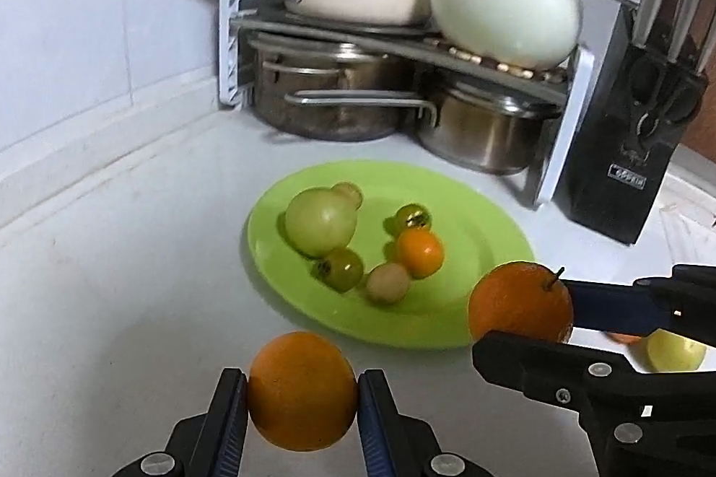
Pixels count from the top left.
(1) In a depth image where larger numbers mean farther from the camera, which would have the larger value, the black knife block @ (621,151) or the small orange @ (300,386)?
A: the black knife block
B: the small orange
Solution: A
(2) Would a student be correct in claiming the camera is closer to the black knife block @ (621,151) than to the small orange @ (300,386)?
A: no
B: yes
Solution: A
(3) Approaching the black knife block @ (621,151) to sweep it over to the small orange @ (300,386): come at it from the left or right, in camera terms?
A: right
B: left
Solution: A
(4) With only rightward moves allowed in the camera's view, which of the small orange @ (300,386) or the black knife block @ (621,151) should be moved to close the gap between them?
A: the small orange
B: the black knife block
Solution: A
